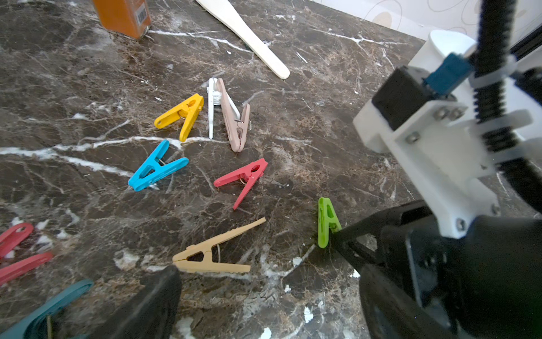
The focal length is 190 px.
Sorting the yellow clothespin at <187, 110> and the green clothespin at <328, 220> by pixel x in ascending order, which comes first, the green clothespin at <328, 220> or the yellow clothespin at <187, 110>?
the yellow clothespin
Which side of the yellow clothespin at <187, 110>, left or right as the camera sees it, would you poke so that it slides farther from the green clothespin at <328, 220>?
right
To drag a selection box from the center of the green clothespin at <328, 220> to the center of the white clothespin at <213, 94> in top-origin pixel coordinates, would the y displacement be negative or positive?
negative
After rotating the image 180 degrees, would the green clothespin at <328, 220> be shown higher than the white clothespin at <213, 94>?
yes
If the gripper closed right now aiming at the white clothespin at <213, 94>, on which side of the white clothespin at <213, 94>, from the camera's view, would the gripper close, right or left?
right
